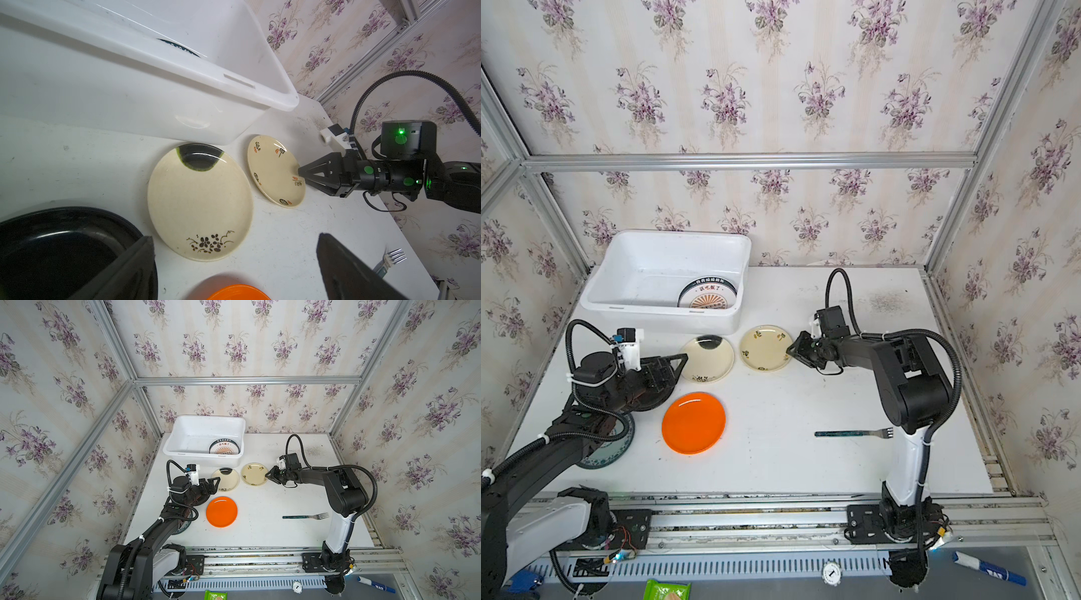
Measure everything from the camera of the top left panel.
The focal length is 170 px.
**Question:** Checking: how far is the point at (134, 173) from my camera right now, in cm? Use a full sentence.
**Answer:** Relative to the camera, the point at (134, 173) sits at a depth of 21.0 centimetres.

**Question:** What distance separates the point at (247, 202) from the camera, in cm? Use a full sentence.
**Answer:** The distance from the camera to the point at (247, 202) is 26.4 centimetres.

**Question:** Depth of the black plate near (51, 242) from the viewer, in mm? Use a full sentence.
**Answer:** The range from the camera to the black plate near (51, 242) is 140 millimetres.

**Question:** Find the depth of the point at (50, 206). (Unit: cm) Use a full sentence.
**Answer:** The point at (50, 206) appears at a camera distance of 15.7 centimetres.

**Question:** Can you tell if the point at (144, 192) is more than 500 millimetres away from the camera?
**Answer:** No

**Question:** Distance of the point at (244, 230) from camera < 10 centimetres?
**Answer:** No

